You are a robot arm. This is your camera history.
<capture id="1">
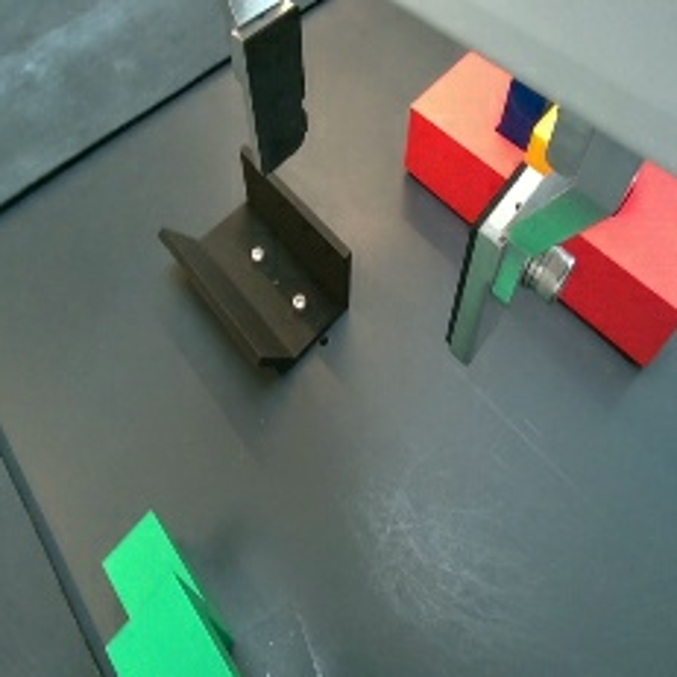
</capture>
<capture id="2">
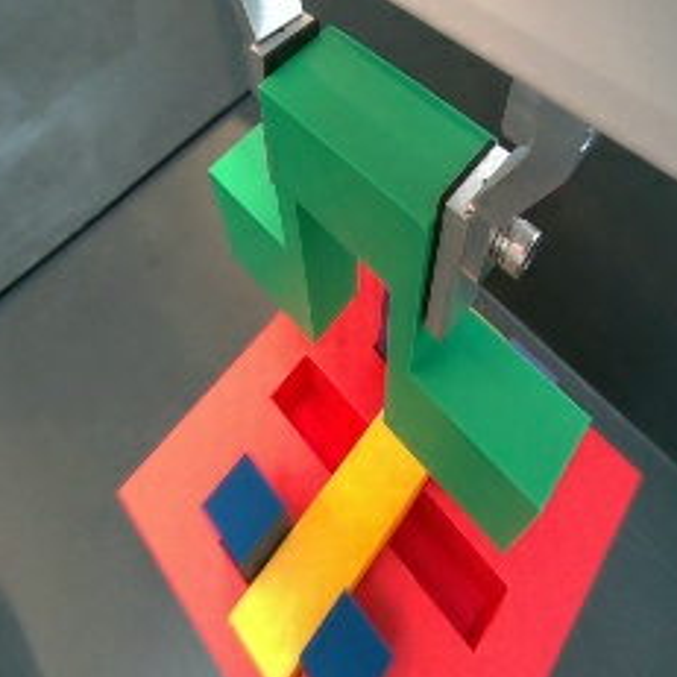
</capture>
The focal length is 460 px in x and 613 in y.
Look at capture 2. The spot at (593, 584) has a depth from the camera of 30.8 cm.
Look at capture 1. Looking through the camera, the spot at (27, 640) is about 23.9 cm away.
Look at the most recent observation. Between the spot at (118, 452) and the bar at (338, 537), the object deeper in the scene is the spot at (118, 452).
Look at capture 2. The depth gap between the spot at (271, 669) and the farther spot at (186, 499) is 6.1 cm.
